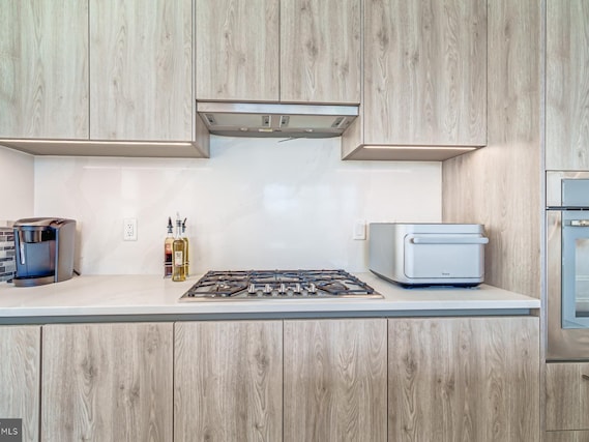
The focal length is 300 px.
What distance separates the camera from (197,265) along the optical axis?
1683mm

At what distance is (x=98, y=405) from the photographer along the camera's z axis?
1032 mm

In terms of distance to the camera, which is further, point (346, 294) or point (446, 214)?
point (446, 214)

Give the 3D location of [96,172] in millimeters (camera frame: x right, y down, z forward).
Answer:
(-1116, -274, 1615)

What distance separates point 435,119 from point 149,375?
5.23 feet

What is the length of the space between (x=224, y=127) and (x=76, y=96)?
66 cm

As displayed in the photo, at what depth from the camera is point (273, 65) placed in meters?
1.31

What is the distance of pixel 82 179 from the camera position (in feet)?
5.27

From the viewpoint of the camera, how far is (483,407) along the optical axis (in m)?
1.17

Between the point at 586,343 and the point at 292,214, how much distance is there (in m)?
1.36

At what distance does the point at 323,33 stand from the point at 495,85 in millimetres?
807

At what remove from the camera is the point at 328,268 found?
5.77 ft

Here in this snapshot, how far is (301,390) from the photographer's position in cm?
110

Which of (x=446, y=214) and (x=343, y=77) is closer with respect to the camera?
(x=343, y=77)

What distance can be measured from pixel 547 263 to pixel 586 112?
0.60 m

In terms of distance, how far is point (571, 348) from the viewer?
1198 mm

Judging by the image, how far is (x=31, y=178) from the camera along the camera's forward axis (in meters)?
1.56

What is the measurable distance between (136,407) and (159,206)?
3.25ft

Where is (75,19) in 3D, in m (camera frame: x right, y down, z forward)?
(-0.94, -0.86, 1.23)

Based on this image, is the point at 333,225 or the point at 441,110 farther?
the point at 333,225

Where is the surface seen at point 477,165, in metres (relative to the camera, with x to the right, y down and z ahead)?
(0.90, -0.28, 1.51)
